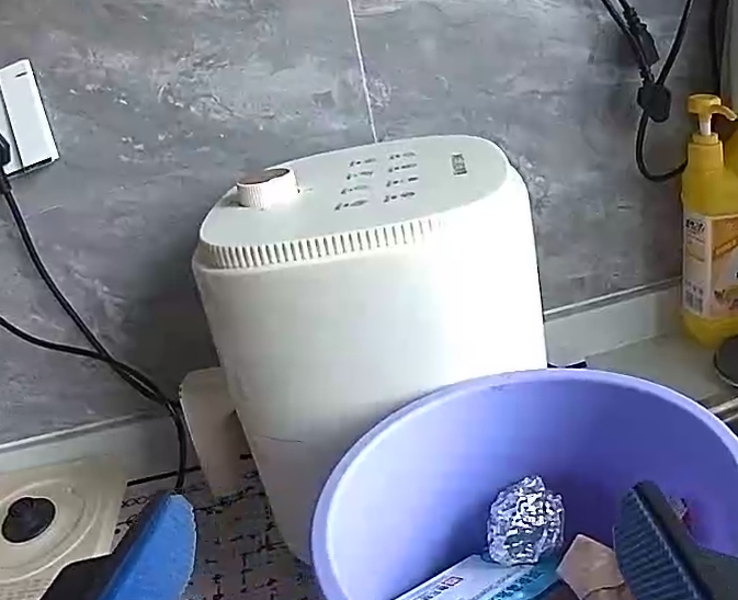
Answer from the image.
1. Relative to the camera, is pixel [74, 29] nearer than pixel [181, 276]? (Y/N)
Y
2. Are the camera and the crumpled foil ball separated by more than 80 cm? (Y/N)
N
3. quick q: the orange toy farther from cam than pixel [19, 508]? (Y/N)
can't see any orange toy
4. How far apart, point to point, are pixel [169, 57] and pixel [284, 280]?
approx. 26.8 cm
